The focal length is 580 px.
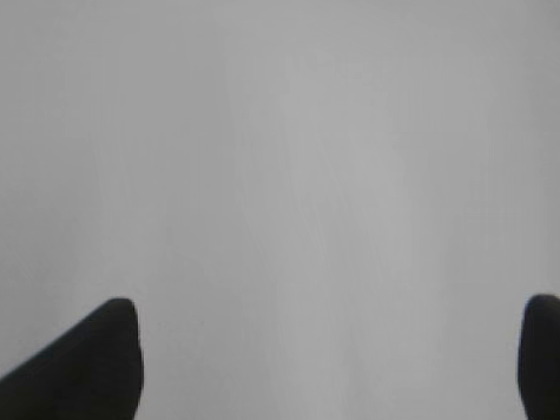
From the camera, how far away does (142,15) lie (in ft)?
1.698

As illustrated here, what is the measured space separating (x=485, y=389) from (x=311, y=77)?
26.4 cm

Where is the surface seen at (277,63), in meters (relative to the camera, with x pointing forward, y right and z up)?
(0.475, -0.002, 0.122)

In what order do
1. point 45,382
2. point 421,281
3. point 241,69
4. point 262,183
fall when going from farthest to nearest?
point 241,69, point 262,183, point 421,281, point 45,382

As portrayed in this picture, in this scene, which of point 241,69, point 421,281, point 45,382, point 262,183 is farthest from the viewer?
point 241,69

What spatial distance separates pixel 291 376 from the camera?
1.123 ft

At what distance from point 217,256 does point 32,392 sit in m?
0.298

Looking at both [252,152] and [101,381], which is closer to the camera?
[101,381]

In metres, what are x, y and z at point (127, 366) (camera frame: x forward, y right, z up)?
(0.116, -0.029, -0.030)

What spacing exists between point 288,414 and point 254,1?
35.5 cm

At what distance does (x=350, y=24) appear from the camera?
49.3cm

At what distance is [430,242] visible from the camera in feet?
1.245

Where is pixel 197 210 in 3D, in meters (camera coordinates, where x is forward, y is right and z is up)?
(0.407, -0.057, 0.000)

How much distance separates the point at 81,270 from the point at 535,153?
1.056 feet

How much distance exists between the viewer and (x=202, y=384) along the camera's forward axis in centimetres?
34.5

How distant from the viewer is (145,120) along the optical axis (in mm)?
453

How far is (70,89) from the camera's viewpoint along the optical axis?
0.475 metres

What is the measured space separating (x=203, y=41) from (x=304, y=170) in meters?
0.162

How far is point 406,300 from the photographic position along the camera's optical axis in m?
0.360

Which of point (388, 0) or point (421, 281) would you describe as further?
point (388, 0)

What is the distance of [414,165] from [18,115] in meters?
0.307

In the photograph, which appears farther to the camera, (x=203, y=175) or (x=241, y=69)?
(x=241, y=69)

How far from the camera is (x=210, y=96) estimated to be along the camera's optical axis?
0.461 metres
